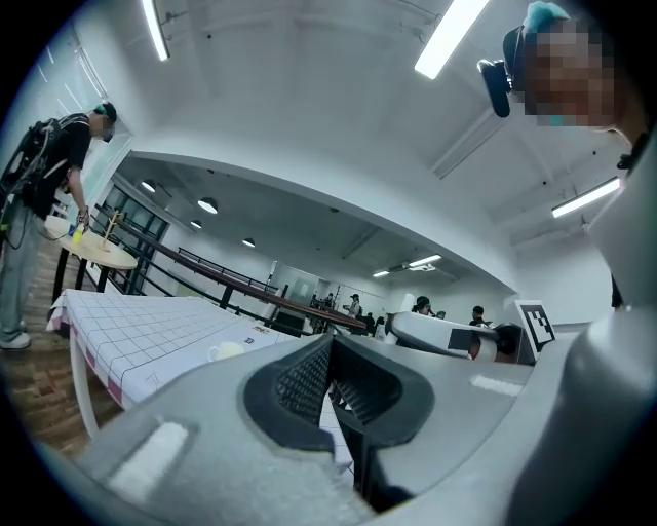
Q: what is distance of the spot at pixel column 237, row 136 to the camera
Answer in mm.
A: 1236 millimetres
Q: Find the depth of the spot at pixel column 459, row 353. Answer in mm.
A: 108 millimetres
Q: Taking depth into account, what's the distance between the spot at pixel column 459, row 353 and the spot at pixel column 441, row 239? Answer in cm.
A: 193.4 centimetres
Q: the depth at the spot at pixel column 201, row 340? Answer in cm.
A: 46.0 centimetres
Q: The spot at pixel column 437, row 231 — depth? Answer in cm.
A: 159.7 centimetres
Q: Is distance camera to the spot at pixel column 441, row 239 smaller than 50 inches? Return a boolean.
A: false
